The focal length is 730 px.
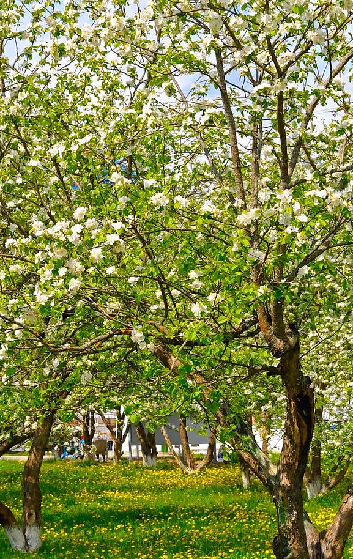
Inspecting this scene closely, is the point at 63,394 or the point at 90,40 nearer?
the point at 90,40

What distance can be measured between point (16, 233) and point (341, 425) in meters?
12.5

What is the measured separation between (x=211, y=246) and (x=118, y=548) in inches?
467

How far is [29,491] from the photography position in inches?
637

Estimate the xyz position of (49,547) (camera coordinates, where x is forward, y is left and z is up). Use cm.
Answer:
(1634, 291, -614)

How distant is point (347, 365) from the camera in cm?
1592

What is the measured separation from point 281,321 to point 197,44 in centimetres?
268

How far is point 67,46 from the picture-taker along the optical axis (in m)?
8.57

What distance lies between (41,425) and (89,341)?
7565mm

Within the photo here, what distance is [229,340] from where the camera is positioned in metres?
7.99

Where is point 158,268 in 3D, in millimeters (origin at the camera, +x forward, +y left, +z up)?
(6754, 164, 97)

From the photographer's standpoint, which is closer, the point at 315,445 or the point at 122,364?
the point at 122,364

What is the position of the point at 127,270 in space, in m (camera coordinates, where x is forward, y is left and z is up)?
(7.26, 0.48, 0.09)

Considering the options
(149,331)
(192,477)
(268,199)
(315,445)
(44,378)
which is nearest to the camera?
(268,199)

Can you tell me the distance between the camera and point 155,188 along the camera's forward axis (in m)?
7.07

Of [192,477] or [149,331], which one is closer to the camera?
[149,331]

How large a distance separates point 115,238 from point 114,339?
4143 mm

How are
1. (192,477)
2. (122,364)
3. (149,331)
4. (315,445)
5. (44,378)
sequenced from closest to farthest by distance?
1. (149,331)
2. (44,378)
3. (122,364)
4. (315,445)
5. (192,477)

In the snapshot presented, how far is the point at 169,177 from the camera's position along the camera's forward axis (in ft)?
27.7

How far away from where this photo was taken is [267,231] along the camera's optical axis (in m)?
6.34

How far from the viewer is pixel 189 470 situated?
102 feet

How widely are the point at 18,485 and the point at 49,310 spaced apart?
68.5 feet

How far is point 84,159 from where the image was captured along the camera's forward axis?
8.18m
